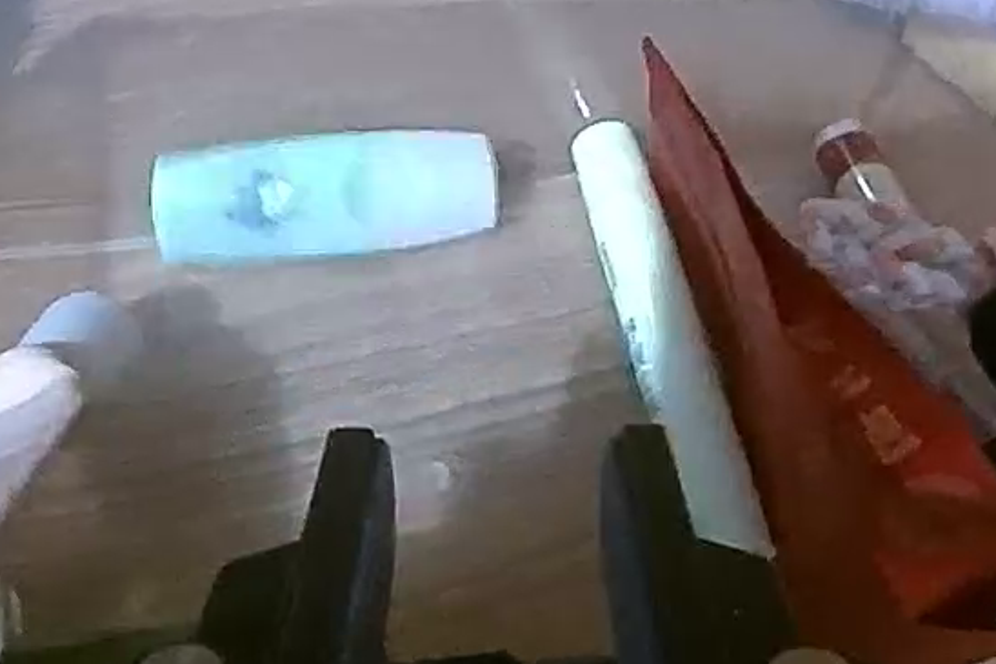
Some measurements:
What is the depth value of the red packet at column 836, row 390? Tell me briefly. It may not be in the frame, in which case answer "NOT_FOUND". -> Roughly 16.9cm from the viewpoint.
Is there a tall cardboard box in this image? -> Nope
